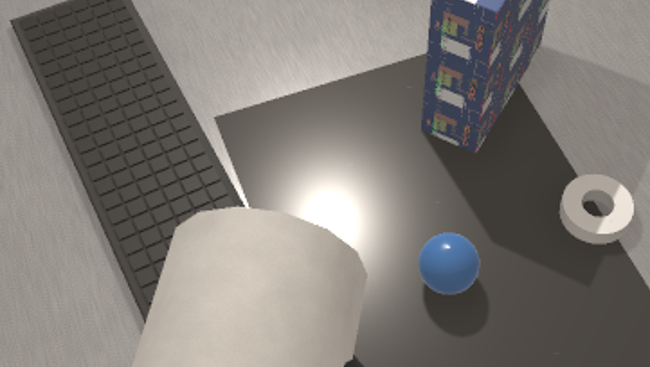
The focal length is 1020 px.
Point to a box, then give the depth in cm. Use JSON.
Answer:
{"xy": [490, 13], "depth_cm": 87.6}

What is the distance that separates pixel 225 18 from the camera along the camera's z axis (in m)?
1.16

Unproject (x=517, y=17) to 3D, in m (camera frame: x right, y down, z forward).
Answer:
(0.183, -0.158, 0.951)

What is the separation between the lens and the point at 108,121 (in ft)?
3.48

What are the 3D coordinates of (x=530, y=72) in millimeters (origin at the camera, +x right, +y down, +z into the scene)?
(226, -122, 1105)

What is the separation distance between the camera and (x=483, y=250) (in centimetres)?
98.1

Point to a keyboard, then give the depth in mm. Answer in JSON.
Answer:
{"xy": [125, 128], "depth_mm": 1055}

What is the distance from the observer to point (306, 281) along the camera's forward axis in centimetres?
50.4

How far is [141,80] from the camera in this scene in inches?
42.95

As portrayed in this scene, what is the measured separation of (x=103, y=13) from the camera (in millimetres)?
1147

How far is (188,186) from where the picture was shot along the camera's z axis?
1.01 m

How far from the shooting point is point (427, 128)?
105.6 centimetres
